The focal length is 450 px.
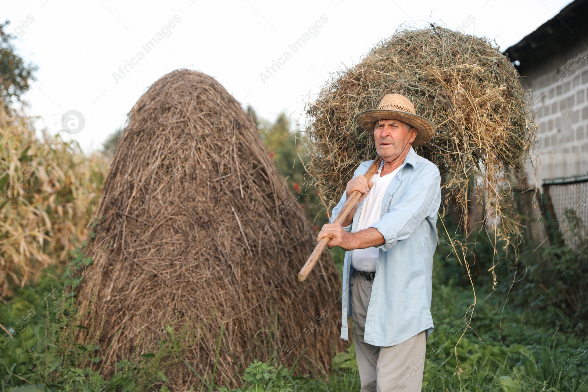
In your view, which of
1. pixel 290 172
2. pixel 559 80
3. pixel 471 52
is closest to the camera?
pixel 471 52

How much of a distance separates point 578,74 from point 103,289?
230 inches

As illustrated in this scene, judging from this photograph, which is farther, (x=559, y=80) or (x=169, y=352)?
(x=559, y=80)

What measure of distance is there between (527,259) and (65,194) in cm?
617

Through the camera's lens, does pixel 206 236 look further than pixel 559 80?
No

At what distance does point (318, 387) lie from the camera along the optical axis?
3.38 meters

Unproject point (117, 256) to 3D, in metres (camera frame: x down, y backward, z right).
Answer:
(0.48, -3.50, -1.38)

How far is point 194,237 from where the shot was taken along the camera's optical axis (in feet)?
11.5

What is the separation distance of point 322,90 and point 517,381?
249 centimetres

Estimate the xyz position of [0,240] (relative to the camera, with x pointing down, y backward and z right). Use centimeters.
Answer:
(49, -501, -328)

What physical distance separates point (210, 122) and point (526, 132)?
7.91ft

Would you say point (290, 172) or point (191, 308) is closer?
point (191, 308)

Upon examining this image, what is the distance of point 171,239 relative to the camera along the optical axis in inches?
137

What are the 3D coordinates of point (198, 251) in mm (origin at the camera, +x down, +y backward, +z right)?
(427, -3463, -741)

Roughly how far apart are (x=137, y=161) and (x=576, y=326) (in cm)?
436

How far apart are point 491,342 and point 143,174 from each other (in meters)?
3.75

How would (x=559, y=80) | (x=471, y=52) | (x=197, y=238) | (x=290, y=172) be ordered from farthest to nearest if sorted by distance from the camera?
1. (x=290, y=172)
2. (x=559, y=80)
3. (x=197, y=238)
4. (x=471, y=52)

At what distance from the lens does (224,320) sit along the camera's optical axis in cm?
330

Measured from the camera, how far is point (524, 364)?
380 centimetres

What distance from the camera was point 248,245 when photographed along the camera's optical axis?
11.7 ft

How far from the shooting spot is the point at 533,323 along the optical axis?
16.5 ft

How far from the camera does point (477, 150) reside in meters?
2.78

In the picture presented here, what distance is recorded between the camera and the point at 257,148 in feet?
12.9
